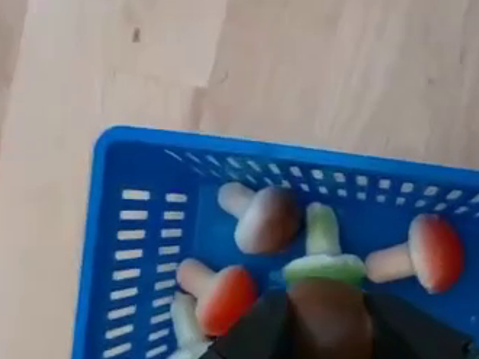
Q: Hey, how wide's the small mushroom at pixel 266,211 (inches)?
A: I'd put it at 0.9 in.
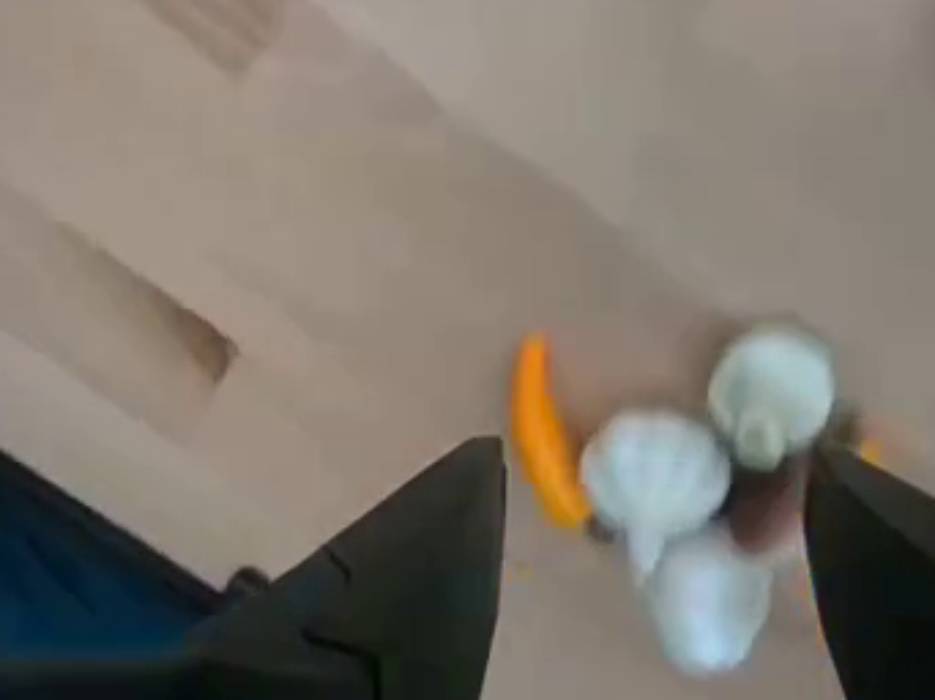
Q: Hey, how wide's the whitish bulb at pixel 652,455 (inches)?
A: I'd put it at 1.3 in.
